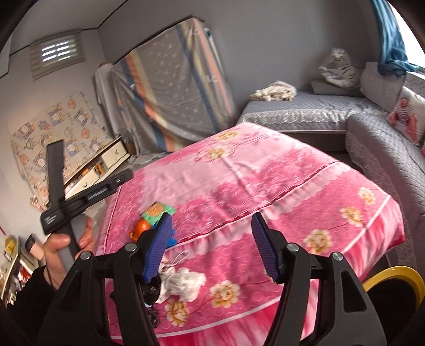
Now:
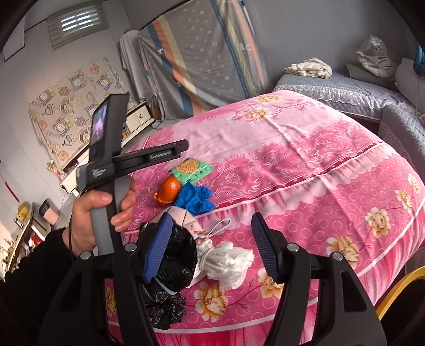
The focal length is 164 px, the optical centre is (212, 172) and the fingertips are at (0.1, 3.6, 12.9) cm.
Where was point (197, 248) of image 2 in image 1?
[163, 273]
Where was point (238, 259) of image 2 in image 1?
[190, 280]
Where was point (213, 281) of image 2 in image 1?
[177, 297]
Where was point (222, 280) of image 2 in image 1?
[180, 295]
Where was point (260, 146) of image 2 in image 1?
[215, 186]
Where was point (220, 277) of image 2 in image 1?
[179, 293]
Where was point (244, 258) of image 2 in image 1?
[196, 279]
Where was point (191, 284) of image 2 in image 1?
[161, 300]
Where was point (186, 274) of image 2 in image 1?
[153, 290]
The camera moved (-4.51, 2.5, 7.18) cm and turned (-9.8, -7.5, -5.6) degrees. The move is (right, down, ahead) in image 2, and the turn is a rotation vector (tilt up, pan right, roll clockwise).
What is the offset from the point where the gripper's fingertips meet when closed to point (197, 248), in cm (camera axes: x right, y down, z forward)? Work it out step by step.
Match in image 1: (163, 273)
Lens distortion: too large to triangulate
Depth ≈ 18.7 cm
Right of the camera ≈ -1.9 cm
Down from the camera ≈ 9.3 cm
Offset = (right, down, depth) - fingertips = (-1.9, 9.3, 18.7) - (0.1, 3.6, 12.9) = (-2.0, 5.7, 5.8) cm
Between the fingers? no
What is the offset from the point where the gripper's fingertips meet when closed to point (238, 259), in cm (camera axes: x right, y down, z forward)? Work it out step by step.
Match in image 1: (190, 280)
Lens distortion: too large to triangulate
Depth ≈ 15.6 cm
Right of the camera ≈ 2.7 cm
Down from the camera ≈ 9.3 cm
Offset = (right, down, depth) - fingertips = (2.7, 9.3, 15.6) - (0.1, 3.6, 12.9) = (2.6, 5.7, 2.7) cm
Between the fingers? no
